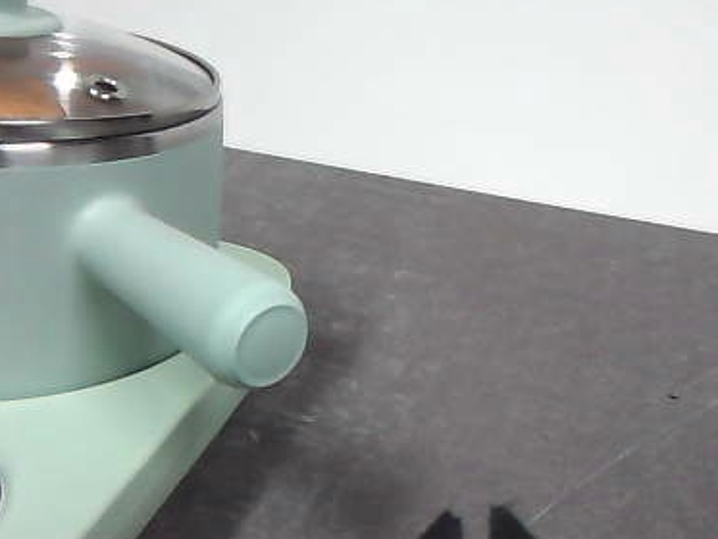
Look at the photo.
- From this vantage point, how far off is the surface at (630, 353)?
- 477 millimeters
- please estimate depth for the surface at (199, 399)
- 307 millimeters
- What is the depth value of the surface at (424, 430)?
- 393 millimeters
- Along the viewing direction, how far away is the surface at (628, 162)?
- 682 millimeters
